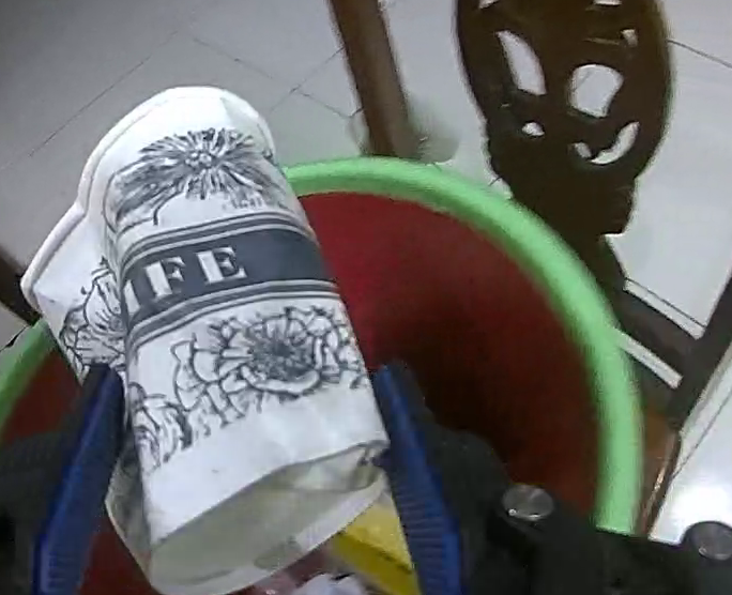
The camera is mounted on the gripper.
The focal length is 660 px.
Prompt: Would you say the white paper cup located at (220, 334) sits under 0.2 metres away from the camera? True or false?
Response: true

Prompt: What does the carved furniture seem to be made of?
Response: It seems to be made of dark wood.

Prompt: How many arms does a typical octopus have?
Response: A typical octopus has eight arms.

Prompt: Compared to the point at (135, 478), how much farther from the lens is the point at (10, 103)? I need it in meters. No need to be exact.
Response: roughly 1.86 metres

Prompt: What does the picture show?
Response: A gripper with blue-edged jaws holds crumpled white cups with a floral print over a red bin with a green rim, with carved dark wooden furniture behind it on a tiled floor.

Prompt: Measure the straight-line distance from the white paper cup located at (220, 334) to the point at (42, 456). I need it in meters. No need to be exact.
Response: roughly 0.03 metres

